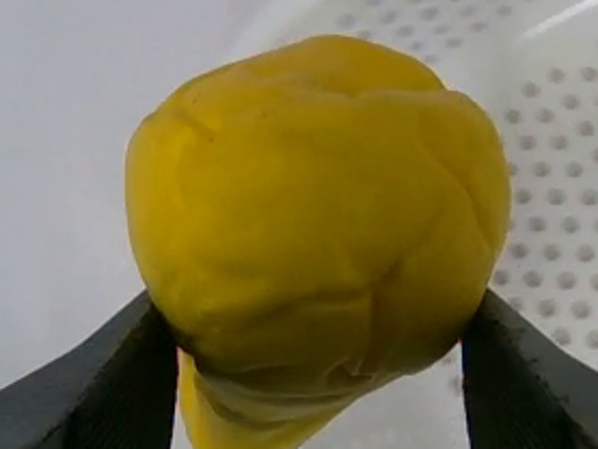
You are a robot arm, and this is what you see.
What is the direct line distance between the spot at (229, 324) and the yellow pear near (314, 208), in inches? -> 0.8 in
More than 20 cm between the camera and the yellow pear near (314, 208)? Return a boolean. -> False
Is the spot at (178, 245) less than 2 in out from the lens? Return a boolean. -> False
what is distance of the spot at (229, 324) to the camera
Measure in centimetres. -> 11.9 cm
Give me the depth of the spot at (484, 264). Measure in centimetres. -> 12.9 cm
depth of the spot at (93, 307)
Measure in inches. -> 16.4 in
